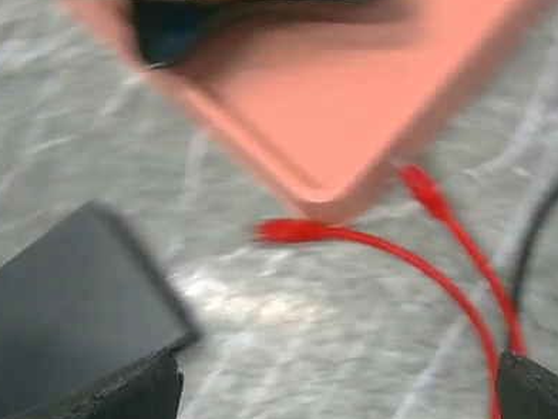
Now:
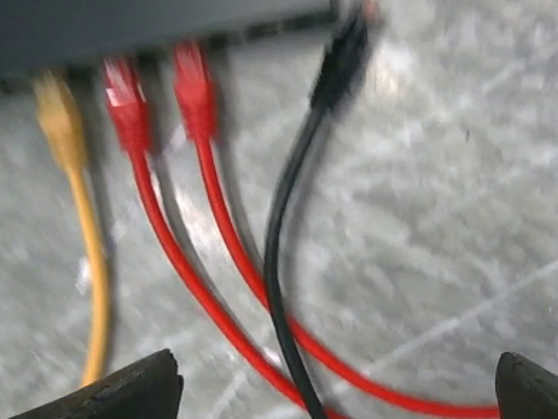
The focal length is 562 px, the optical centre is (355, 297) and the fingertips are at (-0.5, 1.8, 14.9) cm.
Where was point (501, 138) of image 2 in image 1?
[327, 352]
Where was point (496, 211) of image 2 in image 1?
[347, 396]
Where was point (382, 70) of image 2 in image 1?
[237, 350]
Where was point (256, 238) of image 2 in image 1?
out of view
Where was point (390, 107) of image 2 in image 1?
[252, 369]
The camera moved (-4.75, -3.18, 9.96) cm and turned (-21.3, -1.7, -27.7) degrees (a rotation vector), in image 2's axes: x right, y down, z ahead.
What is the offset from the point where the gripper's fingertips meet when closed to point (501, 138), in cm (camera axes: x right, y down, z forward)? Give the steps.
Match in image 1: (327, 352)
Lens distortion: small
With the camera's turn undone = (327, 352) rotated by (21.3, 1.7, 27.7) degrees = (371, 131)
Shift in x = 371 - 501 = -130 px
Pixels from centre = 371 - 355 = 16 px
Depth = (focal length × move right - pixels from centre × move ahead) / shift = (562 × (-4.75) - 16 × 9.96) / (-130) = (-2669.5 - 159.36) / (-130) = -2828.86 / (-130) = 21.8 cm
Right of the camera = (x - centre x) × depth / focal length = (501 - 355) × 21.8 / 562 = 5.7 cm
Down from the camera = (y - centre y) × depth / focal length = (138 - 297) × 21.8 / 562 = -6.2 cm
Offset = (right, down, depth) - fingertips = (5.7, -6.2, 21.8) - (-0.5, 1.8, 14.9) = (6.2, -8.0, 6.9) cm
Between the fingers? no
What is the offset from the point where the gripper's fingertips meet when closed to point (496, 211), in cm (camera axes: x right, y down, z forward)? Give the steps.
Match in image 1: (347, 396)
Lens distortion: small
With the camera's turn undone = (347, 396) rotated by (21.3, 1.7, 27.7) degrees = (368, 182)
Shift in x = 368 - 496 = -128 px
Pixels from centre = 368 - 355 = 13 px
Depth = (focal length × move right - pixels from centre × move ahead) / shift = (562 × (-4.75) - 13 × 9.96) / (-128) = (-2669.5 - 129.48) / (-128) = -2798.98 / (-128) = 21.9 cm
Right of the camera = (x - centre x) × depth / focal length = (496 - 355) × 21.9 / 562 = 5.5 cm
Down from the camera = (y - centre y) × depth / focal length = (211 - 297) × 21.9 / 562 = -3.4 cm
Offset = (right, down, depth) - fingertips = (5.5, -3.4, 21.9) - (-0.5, 1.8, 14.9) = (6.0, -5.2, 7.0) cm
Between the fingers? no
